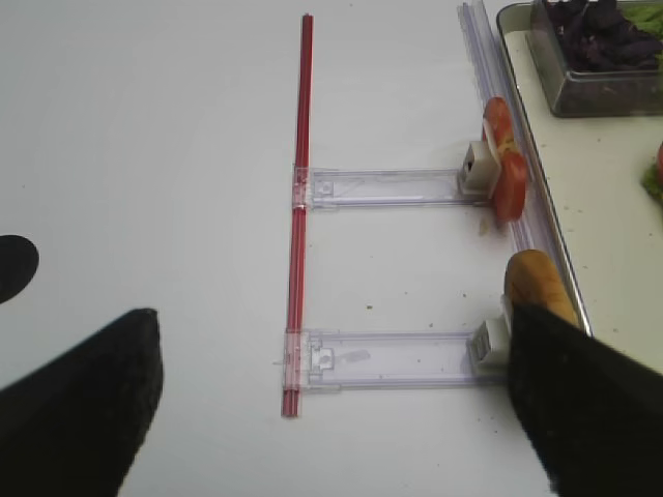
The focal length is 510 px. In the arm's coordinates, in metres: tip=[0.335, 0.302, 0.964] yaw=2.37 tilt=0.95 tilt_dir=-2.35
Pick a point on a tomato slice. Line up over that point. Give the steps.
Tomato slice: pixel (512, 183)
Spot straight below the gripper: (330, 467)
Gap right in the picture ~ 0.120 m
Gap up in the picture ~ 0.162 m
Picture right, in the arm's axes = (cos(yaw), sin(yaw)) = (cos(2.37), sin(2.37)) = (-0.717, 0.697)
Picture up, in the arm's axes = (-sin(yaw), cos(yaw)) = (-0.697, -0.717)
Move = gap right * picture right + gap up * picture up = 0.120 * (-0.717, 0.697) + 0.162 * (-0.697, -0.717) = (-0.199, -0.033) m
Target = tip + move = (0.335, 0.302) + (-0.199, -0.033) = (0.136, 0.269) m
Length of the move = sqrt((-0.199)**2 + (-0.033)**2) = 0.202 m
Lined up before the move (within 0.02 m)? 0.202 >= 0.02, so no
